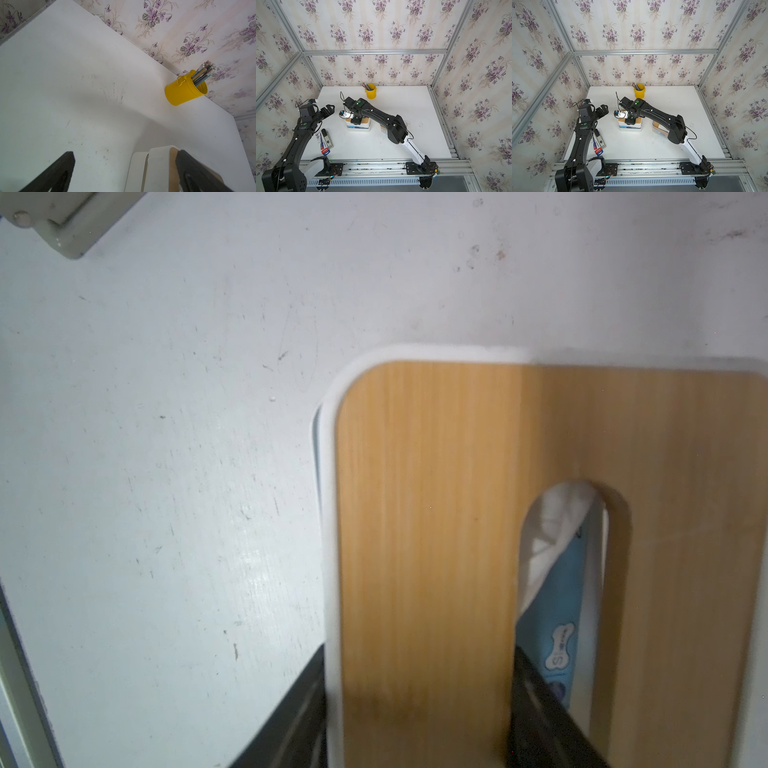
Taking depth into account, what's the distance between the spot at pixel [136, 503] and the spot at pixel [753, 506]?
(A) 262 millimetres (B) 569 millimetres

A

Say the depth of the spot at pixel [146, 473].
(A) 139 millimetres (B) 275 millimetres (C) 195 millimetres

C

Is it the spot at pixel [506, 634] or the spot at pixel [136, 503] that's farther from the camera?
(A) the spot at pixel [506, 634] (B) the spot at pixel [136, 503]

B

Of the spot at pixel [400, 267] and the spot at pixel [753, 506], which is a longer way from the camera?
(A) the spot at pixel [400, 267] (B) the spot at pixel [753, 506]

A

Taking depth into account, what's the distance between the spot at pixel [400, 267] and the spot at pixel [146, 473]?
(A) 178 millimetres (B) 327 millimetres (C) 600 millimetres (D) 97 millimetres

A

